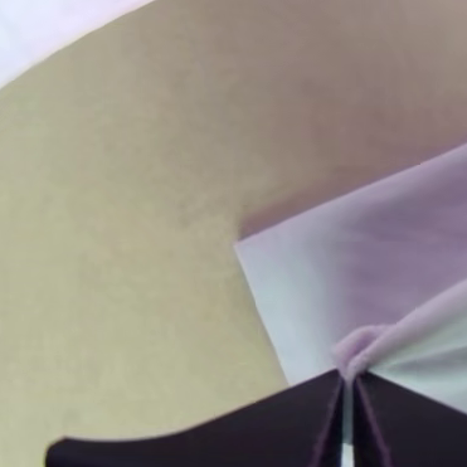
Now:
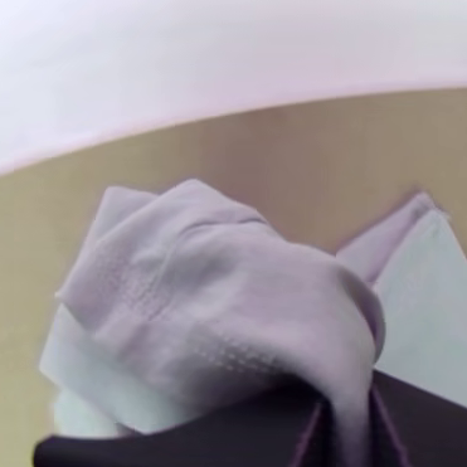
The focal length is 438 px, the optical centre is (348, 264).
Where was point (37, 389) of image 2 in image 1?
[338, 246]
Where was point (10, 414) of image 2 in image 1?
[295, 294]
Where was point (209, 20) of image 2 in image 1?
out of view
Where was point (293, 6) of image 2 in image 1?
out of view
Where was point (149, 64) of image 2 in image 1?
out of view
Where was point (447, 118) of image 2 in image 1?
out of view
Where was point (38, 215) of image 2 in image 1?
[281, 16]
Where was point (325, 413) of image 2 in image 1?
on the gripper
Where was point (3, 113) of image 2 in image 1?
out of view
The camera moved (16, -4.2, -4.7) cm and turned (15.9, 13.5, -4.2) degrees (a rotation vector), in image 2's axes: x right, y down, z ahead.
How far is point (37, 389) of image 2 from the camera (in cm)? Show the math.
Same point in image 1: (338, 246)
Lens distortion: too large to triangulate
Depth ~ 23.1 cm
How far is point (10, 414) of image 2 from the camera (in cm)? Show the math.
Same point in image 1: (295, 294)
Lens distortion: too large to triangulate
Depth ~ 21.5 cm
